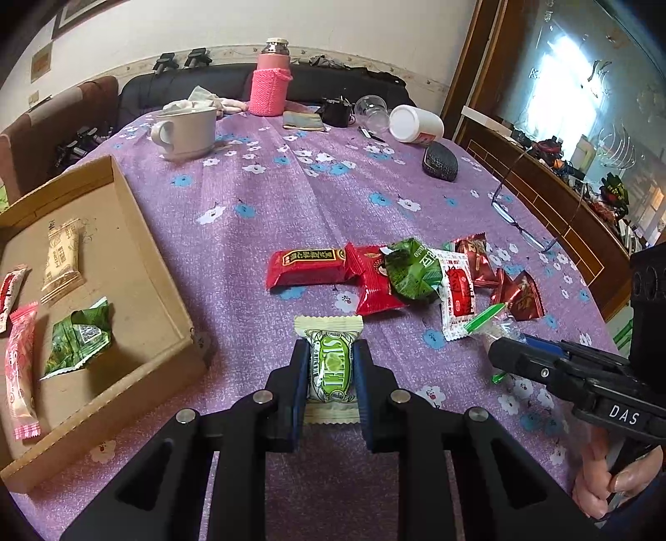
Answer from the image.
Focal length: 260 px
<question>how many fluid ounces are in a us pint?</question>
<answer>16 fluid ounces</answer>
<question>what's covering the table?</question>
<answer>a purple tablecloth with small white and blue flowers.</answer>
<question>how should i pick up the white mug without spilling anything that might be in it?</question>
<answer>keep it upright and lift it slowly by the handle or around the body.</answer>
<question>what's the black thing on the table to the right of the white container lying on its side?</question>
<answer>a computer mouse</answer>
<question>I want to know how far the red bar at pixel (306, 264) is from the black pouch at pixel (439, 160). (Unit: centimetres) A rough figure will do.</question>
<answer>33 cm</answer>
